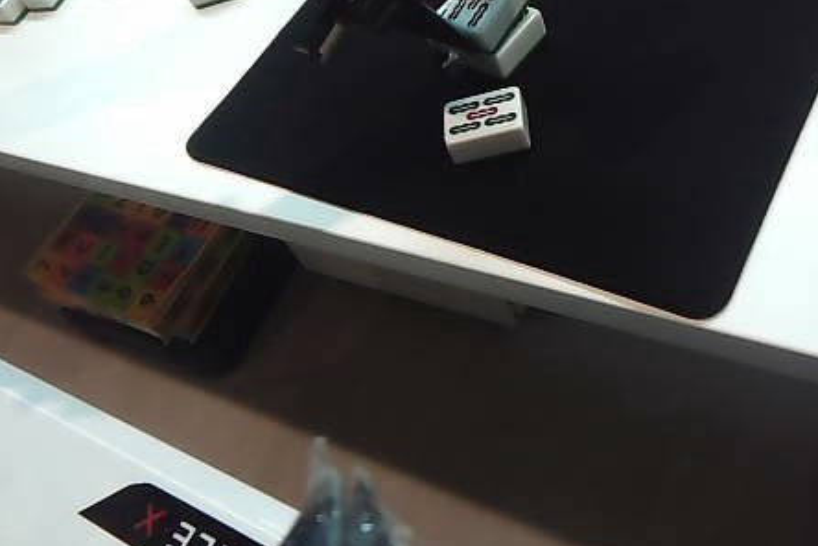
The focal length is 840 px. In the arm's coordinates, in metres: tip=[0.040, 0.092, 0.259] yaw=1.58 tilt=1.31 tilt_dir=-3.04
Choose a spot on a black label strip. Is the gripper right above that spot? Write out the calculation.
Black label strip: pixel (220, 535)
Spot straight below the gripper: below the picture
Offset right in the picture ≈ -0.178 m
Offset up in the picture ≈ 0.097 m
Picture right, in the arm's axes = (cos(yaw), sin(yaw)) = (cos(1.58), sin(1.58)) = (-0.009, 1.000)
Picture up, in the arm's axes = (-sin(yaw), cos(yaw)) = (-1.000, -0.009)
Move = offset right × picture right + offset up × picture up = -0.178 × (-0.009, 1.000) + 0.097 × (-1.000, -0.009) = (-0.095, -0.179) m
New position = tip + move = (0.040, 0.092) + (-0.095, -0.179) = (-0.055, -0.087) m
Length of the move = √((-0.095)² + (-0.179)²) = 0.203 m
Lined up (within 0.02 m)? 0.203 ≥ 0.02, so no
